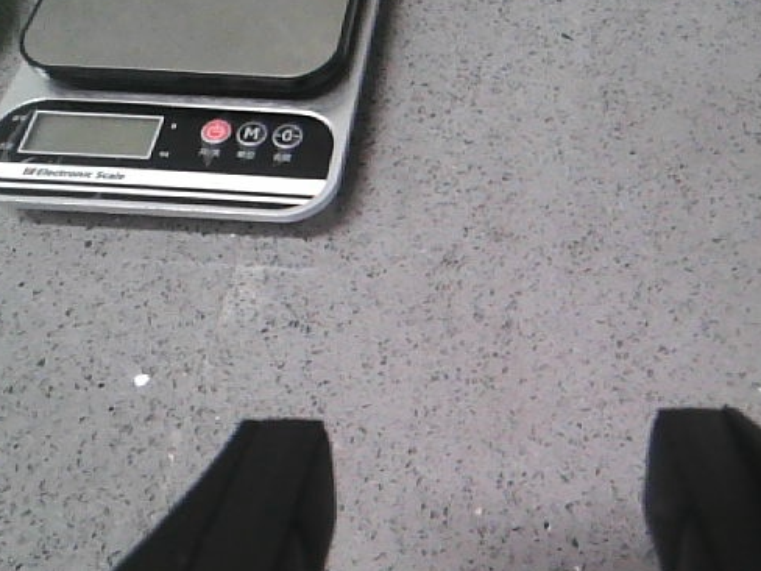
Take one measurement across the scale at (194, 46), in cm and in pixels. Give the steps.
True size ≈ 14.1 cm
Opposite edges: (20, 46), (366, 65)
Size in pixels = √((366 − 20)² + (65 − 46)²) = 347 px
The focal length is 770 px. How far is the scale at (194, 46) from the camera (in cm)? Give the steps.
Depth = focal length × true size / size in pixels = 770 × 14.1 / 347 = 31.3 cm
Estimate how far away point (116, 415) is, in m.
0.273
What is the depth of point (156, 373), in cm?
28.1
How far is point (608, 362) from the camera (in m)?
0.279
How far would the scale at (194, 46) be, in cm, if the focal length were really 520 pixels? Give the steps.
Depth = focal length × true size / size in pixels = 520 × 14.1 / 347 = 21.1 cm
